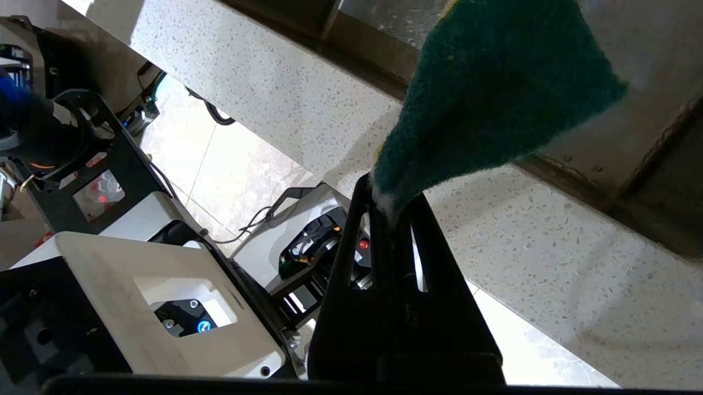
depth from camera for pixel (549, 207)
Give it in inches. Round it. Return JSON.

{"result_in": 11}

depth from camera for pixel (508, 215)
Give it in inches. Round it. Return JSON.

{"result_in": 11}

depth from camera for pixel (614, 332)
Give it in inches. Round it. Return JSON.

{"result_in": 10}

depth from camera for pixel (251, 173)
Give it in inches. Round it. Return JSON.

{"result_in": 57}

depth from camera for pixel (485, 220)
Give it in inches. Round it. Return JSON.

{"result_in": 11}

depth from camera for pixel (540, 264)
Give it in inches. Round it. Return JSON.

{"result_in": 11}

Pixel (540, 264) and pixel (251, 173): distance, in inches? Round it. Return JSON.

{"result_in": 51}

